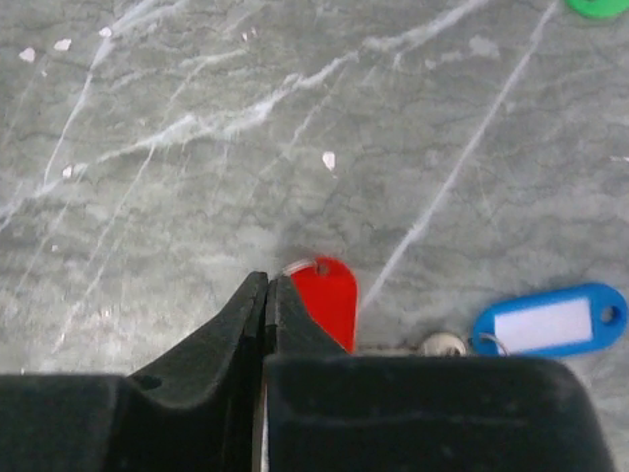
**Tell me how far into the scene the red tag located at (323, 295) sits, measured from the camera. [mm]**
161

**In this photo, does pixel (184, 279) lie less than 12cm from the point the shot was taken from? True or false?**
false

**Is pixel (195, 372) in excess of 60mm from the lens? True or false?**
true

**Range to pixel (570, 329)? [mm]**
167

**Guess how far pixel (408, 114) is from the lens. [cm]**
15.5

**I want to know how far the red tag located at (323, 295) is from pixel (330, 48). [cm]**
7.3

